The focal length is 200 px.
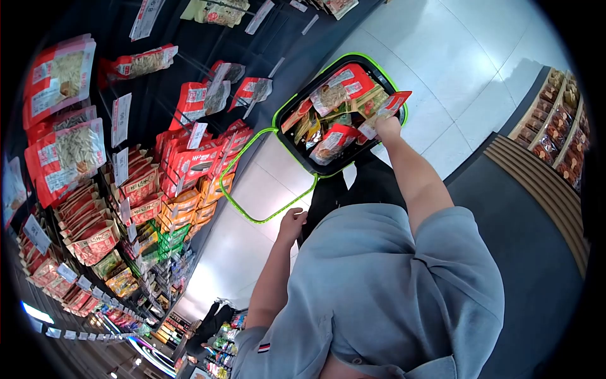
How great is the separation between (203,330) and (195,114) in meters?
3.088

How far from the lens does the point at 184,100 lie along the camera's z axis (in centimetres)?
53.2

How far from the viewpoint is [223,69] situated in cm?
39.0

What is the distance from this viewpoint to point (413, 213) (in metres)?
0.313

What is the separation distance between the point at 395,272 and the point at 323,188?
74.2cm

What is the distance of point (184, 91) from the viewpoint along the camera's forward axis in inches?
19.86

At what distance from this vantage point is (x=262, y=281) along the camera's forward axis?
1.432ft

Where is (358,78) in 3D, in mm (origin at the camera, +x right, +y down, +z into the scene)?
(217, -421, 604)

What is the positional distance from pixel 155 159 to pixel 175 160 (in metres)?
0.155

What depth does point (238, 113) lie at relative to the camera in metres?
1.089

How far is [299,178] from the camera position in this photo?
4.380ft

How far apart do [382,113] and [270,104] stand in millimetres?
700

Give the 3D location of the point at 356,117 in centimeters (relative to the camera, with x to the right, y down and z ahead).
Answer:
(23.5, -31.2, 74.1)

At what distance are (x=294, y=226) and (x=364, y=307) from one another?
0.373m

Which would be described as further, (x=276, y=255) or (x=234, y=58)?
(x=234, y=58)

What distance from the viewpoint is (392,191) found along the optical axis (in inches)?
21.20

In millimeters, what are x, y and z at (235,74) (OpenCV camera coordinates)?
(-362, -668, 904)

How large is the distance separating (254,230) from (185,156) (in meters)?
1.280

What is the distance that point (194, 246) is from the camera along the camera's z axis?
203.9 centimetres
